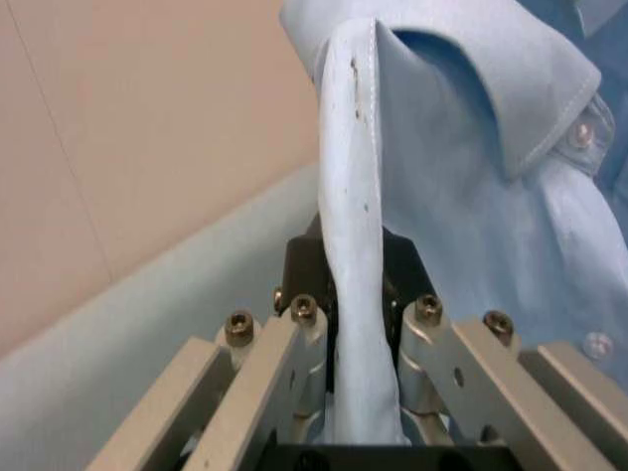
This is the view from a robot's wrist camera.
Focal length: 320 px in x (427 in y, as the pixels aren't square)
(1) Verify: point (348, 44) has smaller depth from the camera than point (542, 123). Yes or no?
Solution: yes
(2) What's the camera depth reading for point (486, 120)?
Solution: roughly 14.6 cm
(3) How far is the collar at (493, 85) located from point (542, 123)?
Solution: roughly 3.0 cm
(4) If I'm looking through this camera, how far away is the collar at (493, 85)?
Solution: roughly 13.2 cm
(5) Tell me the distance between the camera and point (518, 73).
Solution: roughly 13.1 cm
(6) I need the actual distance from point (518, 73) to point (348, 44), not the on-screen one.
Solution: roughly 7.4 cm
